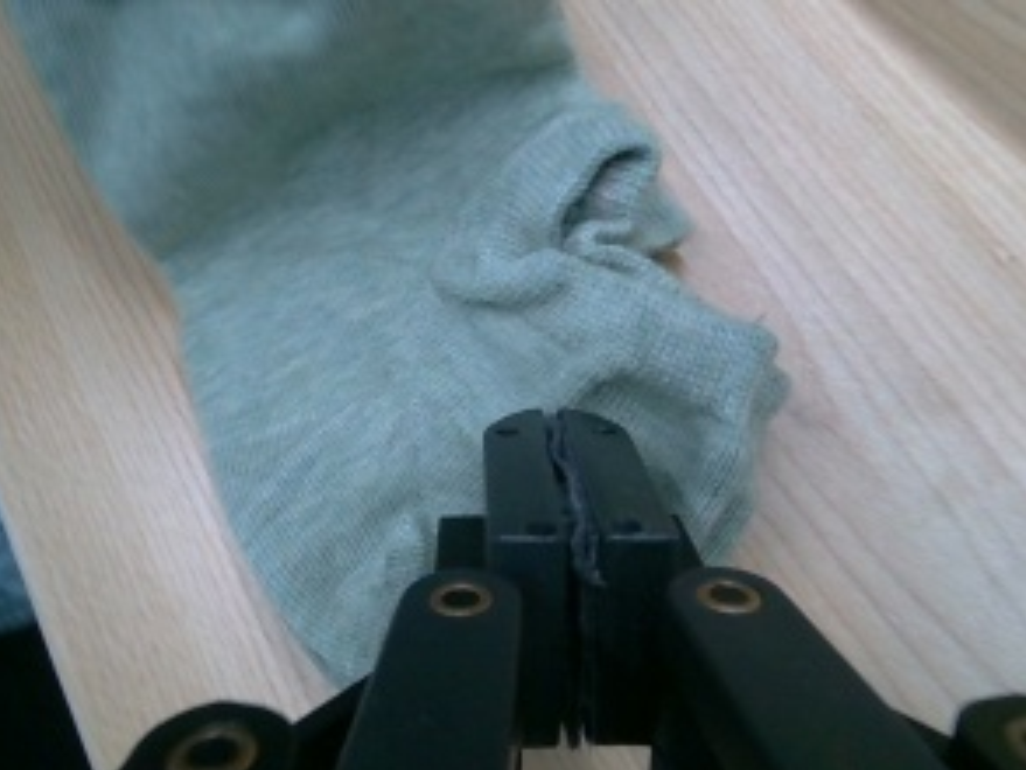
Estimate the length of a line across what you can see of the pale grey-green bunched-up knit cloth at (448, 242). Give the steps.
Actual size ≈ 7.9 cm
Opposite edges: (185, 356), (655, 154)
Apparent size = √((655 - 185)² + (356 - 154)²) = 512 px
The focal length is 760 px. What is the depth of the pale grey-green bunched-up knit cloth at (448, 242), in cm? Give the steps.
Distance = focal length · actual size / apparent size = 760 · 7.9 / 512 = 11.7 cm
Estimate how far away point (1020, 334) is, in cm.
11.2
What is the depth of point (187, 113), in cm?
11.7
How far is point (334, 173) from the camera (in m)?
0.121
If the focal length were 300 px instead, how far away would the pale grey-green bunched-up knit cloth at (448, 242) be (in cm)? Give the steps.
Distance = focal length · actual size / apparent size = 300 · 7.9 / 512 = 4.6 cm
